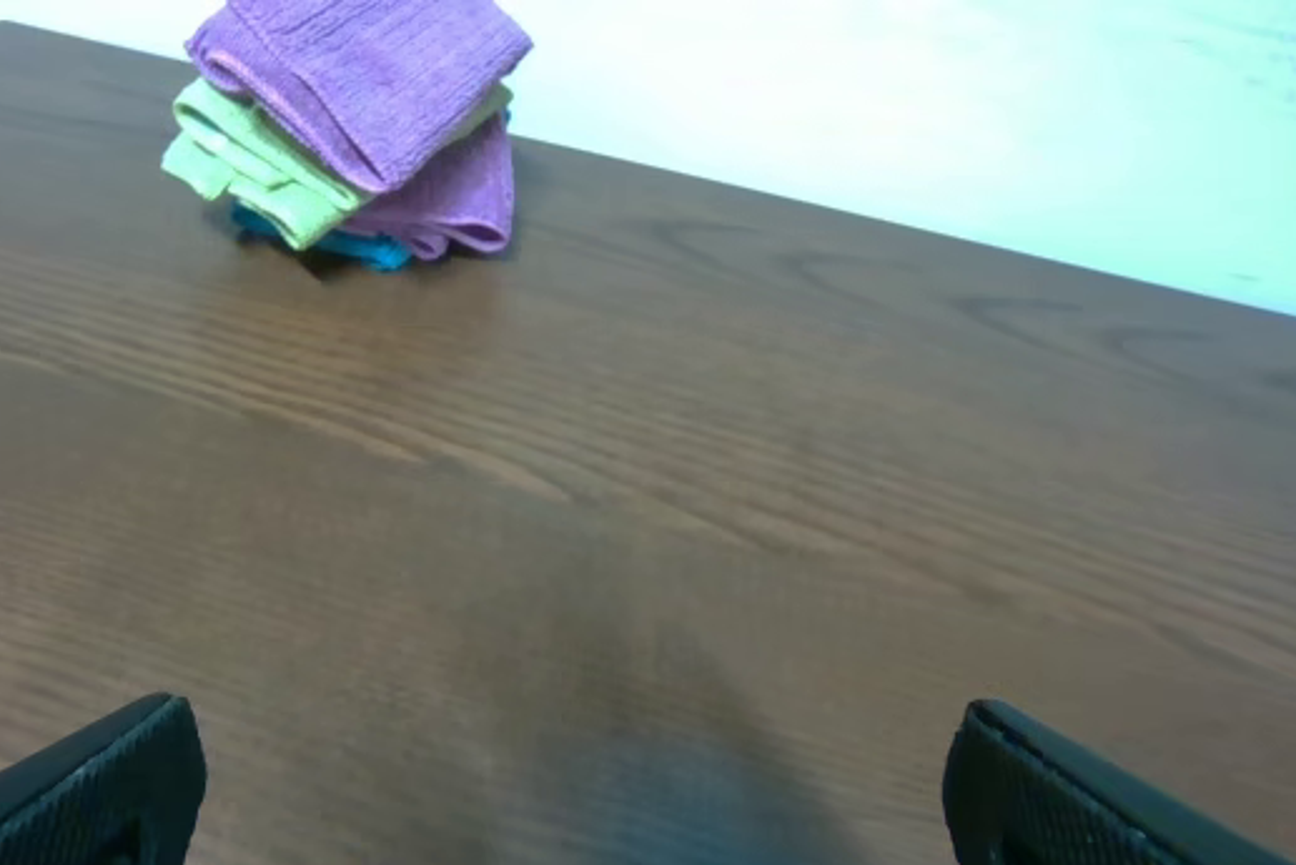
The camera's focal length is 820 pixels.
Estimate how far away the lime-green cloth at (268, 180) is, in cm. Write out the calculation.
Physical size: about 9.2 cm
Endpoints: (173, 112), (334, 227)
Size in the image = sqrt((334 - 173)^2 + (227 - 112)^2) = 198 px
Distance from the camera = focal length * physical size / size in the image = 820 * 9.2 / 198 = 38.1 cm
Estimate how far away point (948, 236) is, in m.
0.574
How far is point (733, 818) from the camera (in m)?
0.240
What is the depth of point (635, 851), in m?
0.229
